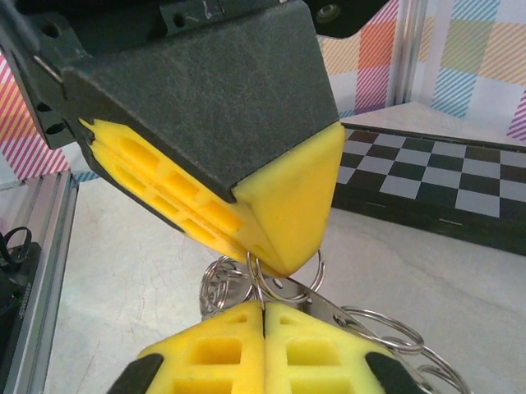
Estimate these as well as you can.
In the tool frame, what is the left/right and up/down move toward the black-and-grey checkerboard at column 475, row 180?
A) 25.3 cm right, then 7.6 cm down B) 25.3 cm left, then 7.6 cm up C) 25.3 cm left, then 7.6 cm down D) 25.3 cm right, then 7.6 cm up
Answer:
A
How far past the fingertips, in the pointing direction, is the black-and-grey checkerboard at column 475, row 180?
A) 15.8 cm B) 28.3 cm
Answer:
B
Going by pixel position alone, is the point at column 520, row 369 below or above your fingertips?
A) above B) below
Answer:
B
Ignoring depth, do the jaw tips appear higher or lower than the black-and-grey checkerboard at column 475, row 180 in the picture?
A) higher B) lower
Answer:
B
